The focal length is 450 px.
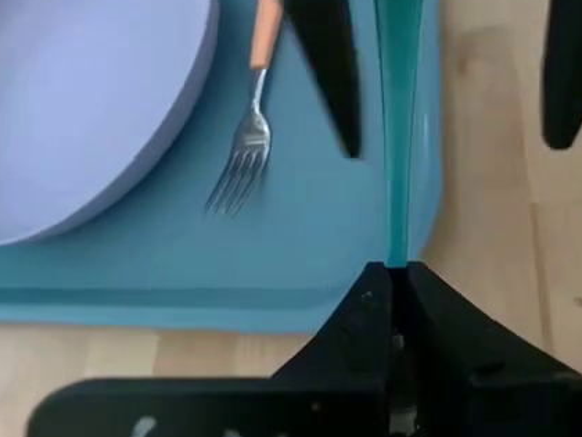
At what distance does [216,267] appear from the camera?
237 mm

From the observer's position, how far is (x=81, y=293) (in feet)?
0.891

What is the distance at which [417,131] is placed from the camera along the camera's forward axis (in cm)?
18.9

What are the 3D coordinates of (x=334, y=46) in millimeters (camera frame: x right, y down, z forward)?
(9, -35, 90)

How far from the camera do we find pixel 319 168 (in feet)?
0.743

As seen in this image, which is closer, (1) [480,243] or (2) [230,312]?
(1) [480,243]

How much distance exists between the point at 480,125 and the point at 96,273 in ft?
0.736

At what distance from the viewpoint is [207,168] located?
259 millimetres

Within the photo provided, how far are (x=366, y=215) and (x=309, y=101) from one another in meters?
0.075

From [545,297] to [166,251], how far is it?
0.621 feet

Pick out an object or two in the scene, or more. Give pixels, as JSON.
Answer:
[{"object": "spoon", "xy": [395, 125]}]

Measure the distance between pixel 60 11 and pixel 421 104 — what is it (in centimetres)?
30.2

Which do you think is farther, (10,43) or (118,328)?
(10,43)

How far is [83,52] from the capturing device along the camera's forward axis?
33.7cm

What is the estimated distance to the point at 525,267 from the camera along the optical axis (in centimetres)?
17.0

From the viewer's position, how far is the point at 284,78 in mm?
255

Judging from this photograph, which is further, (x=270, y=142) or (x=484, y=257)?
(x=270, y=142)

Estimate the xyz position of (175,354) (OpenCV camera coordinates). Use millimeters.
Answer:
(-56, 68, 234)
